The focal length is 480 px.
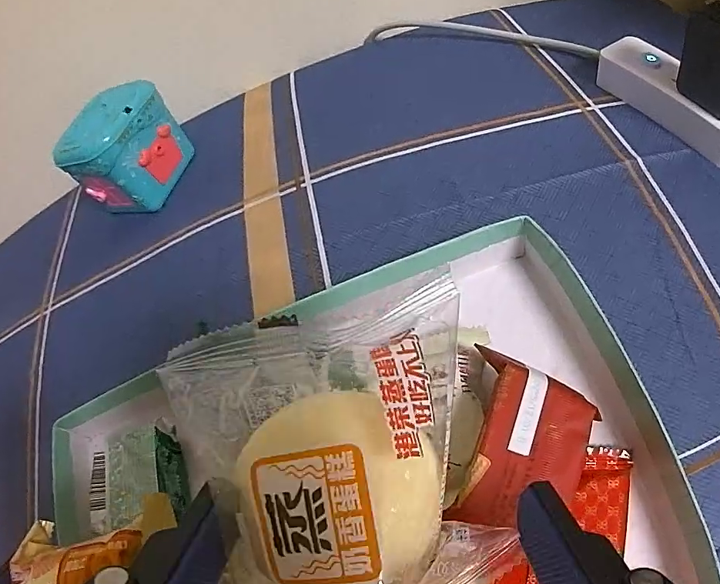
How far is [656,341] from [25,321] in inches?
17.98

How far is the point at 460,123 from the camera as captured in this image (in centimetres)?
29.9

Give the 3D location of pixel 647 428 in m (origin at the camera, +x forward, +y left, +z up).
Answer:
(0.158, -0.115, -0.051)

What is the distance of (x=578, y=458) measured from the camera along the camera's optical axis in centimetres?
14.9

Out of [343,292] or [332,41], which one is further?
[332,41]

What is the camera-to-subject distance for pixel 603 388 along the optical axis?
0.186 meters

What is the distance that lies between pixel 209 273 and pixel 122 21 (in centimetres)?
24.5

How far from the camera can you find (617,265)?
0.220 m

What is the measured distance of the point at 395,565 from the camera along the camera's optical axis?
8.8 centimetres

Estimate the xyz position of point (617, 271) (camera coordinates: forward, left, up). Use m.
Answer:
(0.218, -0.131, 0.014)

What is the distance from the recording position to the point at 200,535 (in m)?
0.081

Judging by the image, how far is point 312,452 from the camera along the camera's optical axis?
0.093 metres

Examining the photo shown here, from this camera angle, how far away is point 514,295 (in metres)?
0.226

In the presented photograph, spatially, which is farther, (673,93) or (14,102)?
(14,102)

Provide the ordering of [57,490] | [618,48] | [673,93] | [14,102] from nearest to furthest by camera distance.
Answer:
1. [57,490]
2. [673,93]
3. [618,48]
4. [14,102]

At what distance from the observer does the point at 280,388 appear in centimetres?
10.5

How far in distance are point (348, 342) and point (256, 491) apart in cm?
4.0

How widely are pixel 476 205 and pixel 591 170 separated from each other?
7.6cm

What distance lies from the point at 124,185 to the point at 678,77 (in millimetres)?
385

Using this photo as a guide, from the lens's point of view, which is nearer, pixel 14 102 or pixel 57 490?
pixel 57 490

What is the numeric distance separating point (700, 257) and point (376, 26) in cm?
32.3

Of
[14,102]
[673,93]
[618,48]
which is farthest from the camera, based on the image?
[14,102]

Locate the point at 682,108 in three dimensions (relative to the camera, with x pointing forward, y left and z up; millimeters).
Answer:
(235, -202, 126)
